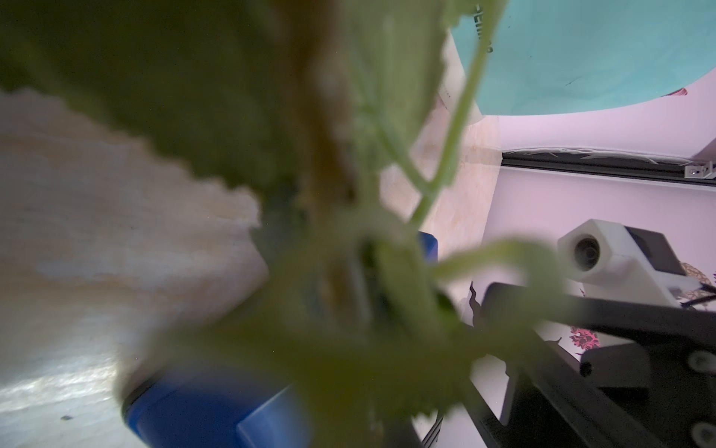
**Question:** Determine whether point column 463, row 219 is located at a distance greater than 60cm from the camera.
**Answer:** no

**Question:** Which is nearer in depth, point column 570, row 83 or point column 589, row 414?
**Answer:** point column 589, row 414

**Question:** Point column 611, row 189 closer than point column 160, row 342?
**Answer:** no

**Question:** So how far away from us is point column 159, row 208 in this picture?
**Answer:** ~9.3cm

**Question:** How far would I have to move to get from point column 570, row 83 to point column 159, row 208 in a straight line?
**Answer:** ~27.3cm

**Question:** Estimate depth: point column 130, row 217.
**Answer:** ~8.7cm

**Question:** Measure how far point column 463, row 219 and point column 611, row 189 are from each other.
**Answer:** ~49.7cm

